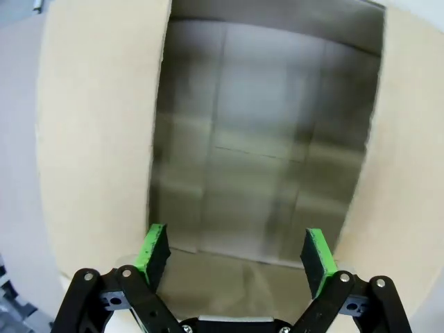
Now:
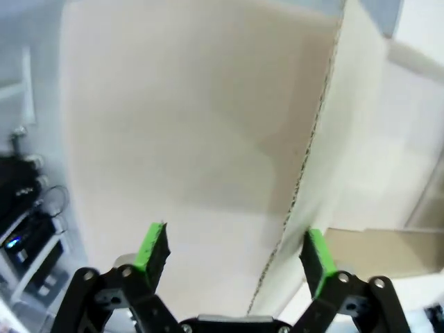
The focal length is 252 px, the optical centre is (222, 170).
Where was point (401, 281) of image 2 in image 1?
hidden
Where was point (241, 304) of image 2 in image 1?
hidden
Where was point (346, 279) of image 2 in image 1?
on the gripper
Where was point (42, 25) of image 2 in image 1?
out of view
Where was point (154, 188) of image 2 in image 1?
[12, 172]
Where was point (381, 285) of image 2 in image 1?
on the gripper
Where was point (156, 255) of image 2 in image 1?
on the gripper
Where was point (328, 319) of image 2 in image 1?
on the gripper
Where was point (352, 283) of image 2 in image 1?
on the gripper
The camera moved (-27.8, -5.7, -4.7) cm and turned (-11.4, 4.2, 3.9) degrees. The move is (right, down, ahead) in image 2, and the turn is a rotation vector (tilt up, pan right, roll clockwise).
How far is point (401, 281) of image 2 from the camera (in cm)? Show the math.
In image 1: hidden, so can't triangulate
Depth by eye ≈ 25.6 cm
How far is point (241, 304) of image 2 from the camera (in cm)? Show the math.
In image 1: hidden, so can't triangulate
Depth by eye ≈ 44.2 cm
